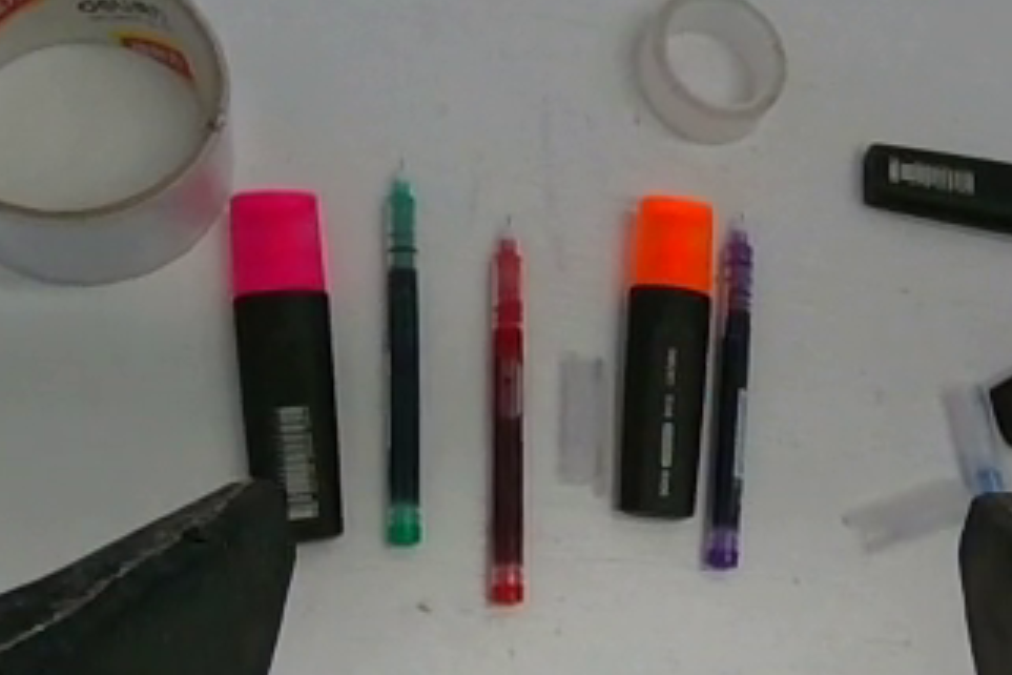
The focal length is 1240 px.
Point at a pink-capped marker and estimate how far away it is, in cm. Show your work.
Position in the image: (279, 225)
Edge pixels: (271, 190), (300, 539)
Apparent size = √((300 - 271)² + (539 - 190)²) = 350 px
Actual size ≈ 10.4 cm
Depth = focal length × actual size / apparent size = 1240 × 10.4 / 350 = 36.8 cm
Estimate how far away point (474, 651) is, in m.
0.365
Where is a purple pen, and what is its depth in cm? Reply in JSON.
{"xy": [732, 358], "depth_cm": 40.7}
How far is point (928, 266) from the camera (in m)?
0.449
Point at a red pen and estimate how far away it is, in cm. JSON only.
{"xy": [509, 304], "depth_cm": 39.1}
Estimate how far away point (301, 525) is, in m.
0.349
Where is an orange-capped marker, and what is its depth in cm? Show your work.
Position in the image: (669, 301)
Edge pixels: (655, 514), (676, 200)
Apparent size = √((676 - 655)² + (514 - 200)²) = 315 px
Actual size ≈ 10.3 cm
Depth = focal length × actual size / apparent size = 1240 × 10.3 / 315 = 40.5 cm
